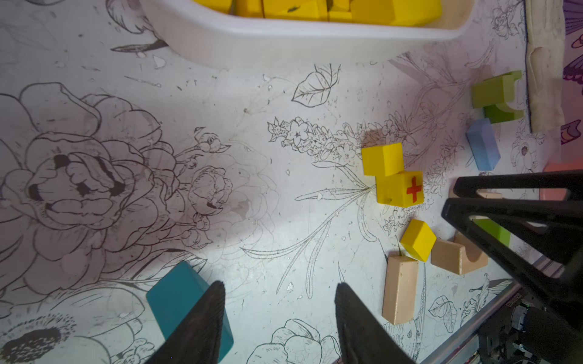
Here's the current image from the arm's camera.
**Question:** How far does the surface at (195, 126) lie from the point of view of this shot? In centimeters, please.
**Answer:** 13.9

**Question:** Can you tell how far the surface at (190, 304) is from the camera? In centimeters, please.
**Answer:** 12.3

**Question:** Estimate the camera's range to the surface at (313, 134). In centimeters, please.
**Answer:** 17.6

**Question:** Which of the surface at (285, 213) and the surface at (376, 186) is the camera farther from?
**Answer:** surface at (376, 186)

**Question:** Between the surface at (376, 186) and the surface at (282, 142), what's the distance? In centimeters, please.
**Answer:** 10.5

